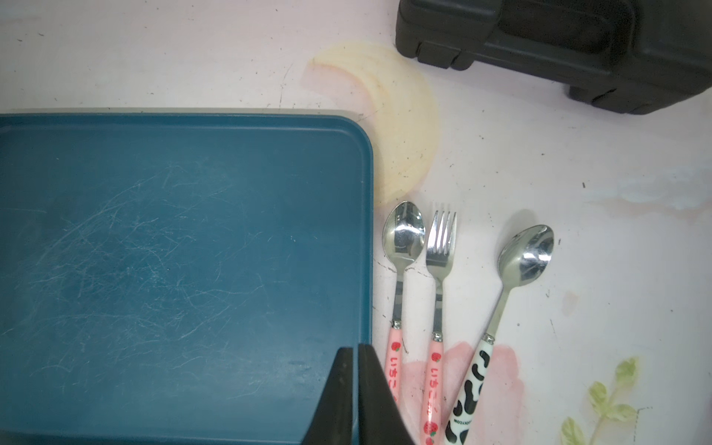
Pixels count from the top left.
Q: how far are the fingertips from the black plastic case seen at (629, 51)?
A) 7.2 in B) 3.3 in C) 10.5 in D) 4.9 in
C
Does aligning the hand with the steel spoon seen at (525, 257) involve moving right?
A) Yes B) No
A
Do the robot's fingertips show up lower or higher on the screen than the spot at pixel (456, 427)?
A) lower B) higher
B
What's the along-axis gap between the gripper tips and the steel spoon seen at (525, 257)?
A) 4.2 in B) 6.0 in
A
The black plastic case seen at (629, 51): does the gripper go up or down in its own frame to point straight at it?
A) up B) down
A
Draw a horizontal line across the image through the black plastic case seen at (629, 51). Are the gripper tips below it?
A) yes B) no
A
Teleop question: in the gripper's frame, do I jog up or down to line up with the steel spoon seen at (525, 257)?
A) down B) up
A
